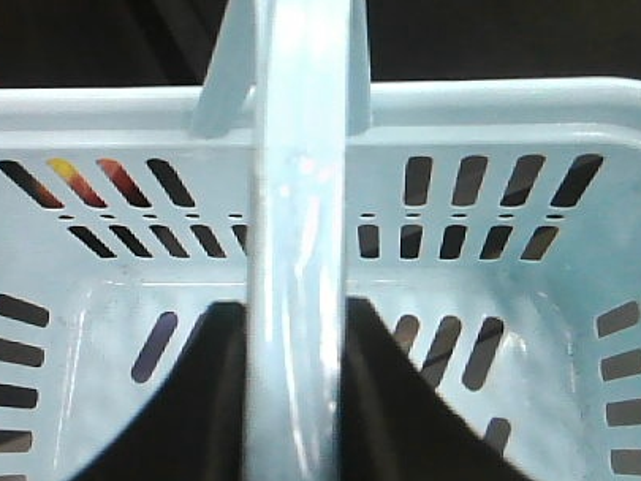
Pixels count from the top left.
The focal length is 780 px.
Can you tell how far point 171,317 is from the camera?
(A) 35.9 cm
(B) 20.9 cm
A
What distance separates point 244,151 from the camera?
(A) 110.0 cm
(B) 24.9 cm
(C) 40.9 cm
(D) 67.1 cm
B
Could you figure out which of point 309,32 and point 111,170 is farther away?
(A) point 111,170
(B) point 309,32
A
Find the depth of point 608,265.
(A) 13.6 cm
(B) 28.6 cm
B
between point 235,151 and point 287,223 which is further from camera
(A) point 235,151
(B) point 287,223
A
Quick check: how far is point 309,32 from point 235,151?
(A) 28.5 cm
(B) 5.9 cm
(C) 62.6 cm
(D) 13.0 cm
D
